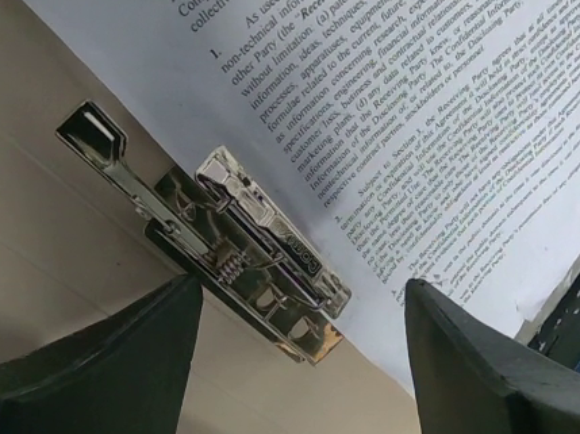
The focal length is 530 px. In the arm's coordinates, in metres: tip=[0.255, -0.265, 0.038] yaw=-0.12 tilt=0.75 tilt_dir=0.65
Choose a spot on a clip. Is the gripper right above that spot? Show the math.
Clip: pixel (229, 257)
Where the gripper would land: (264, 260)
Offset right in the picture ≈ -0.011 m
Offset up in the picture ≈ 0.005 m
Picture right, in the arm's axes = (cos(yaw), sin(yaw)) = (cos(-0.12), sin(-0.12)) = (0.993, -0.120)
Picture up, in the arm's axes = (-sin(yaw), cos(yaw)) = (0.120, 0.993)
Move = offset right * picture right + offset up * picture up = -0.011 * (0.993, -0.120) + 0.005 * (0.120, 0.993) = (-0.010, 0.006) m
Goal = tip + move = (0.255, -0.265) + (-0.010, 0.006) = (0.245, -0.259) m
Length of the move = sqrt((-0.010)^2 + 0.006^2) = 0.012 m
Lined up (within 0.02 m)? 0.012 < 0.02, so yes
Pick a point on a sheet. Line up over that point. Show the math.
Sheet: pixel (458, 75)
Where the gripper would land: (264, 260)
Offset right in the picture ≈ 0.081 m
Offset up in the picture ≈ 0.052 m
Picture right, in the arm's axes = (cos(yaw), sin(yaw)) = (cos(-0.12), sin(-0.12)) = (0.993, -0.120)
Picture up, in the arm's axes = (-sin(yaw), cos(yaw)) = (0.120, 0.993)
Move = offset right * picture right + offset up * picture up = 0.081 * (0.993, -0.120) + 0.052 * (0.120, 0.993) = (0.087, 0.042) m
Goal = tip + move = (0.255, -0.265) + (0.087, 0.042) = (0.342, -0.223) m
Length of the move = sqrt(0.087^2 + 0.042^2) = 0.097 m
Lined up before the move (within 0.02 m)? 0.097 >= 0.02, so no
